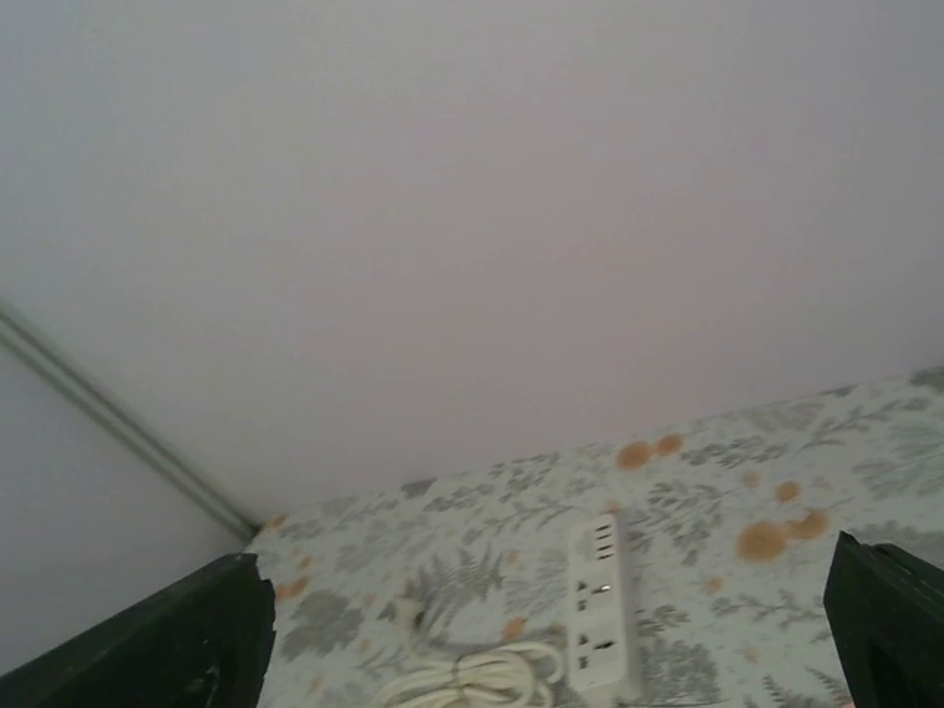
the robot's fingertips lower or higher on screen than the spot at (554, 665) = higher
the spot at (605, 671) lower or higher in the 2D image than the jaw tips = lower
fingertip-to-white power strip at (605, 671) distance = 425 mm
